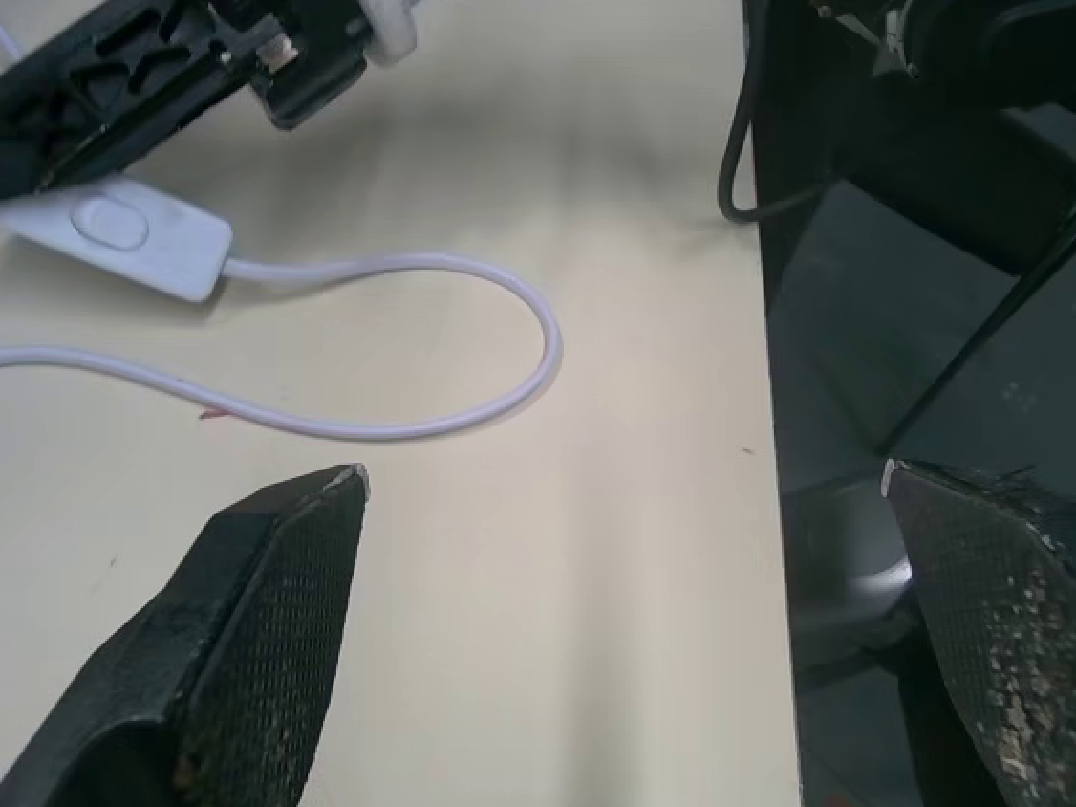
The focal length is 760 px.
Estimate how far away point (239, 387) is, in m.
0.209
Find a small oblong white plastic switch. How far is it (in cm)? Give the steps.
Location: (119, 234)
Edge pixels: (90, 262), (124, 177)
Apparent size = sqrt((124 - 90)**2 + (262 - 177)**2) = 92 px
Actual size ~ 2.6 cm
Depth = focal length * actual size / apparent size = 760 * 2.6 / 92 = 21.5 cm
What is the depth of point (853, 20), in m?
0.253
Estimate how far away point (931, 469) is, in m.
0.095
